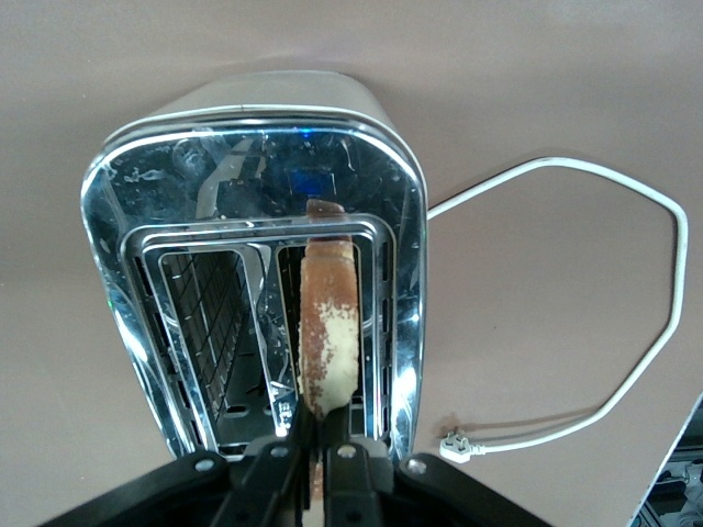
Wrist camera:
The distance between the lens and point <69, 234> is 14.5 in.
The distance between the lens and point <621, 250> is 16.1 in.
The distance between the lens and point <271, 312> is 8.0 in.
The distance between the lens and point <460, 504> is 3.7 in.
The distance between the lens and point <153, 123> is 6.4 in.
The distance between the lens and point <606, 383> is 19.7 in.
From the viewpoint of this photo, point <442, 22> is 12.0 in away.
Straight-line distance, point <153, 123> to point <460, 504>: 6.5 in.
